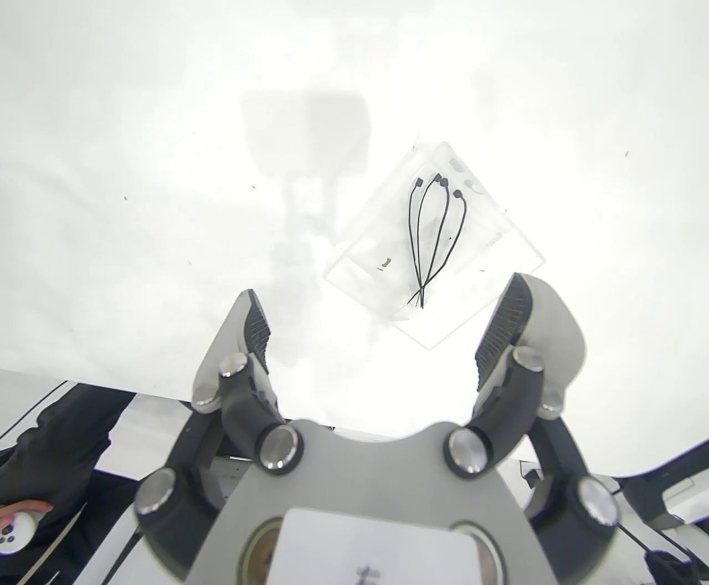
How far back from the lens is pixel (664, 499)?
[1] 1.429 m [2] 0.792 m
[1] 1.429 m
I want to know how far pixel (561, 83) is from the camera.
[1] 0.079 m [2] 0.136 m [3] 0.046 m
[2] 0.136 m
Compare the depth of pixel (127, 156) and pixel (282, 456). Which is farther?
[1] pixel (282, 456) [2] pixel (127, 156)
[2] pixel (127, 156)
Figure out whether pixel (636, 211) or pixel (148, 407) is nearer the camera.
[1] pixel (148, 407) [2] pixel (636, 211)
[2] pixel (636, 211)
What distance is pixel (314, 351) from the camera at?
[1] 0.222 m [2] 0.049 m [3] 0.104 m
[1] 0.222 m
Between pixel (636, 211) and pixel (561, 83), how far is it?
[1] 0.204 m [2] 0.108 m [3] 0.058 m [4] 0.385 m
[2] 0.108 m
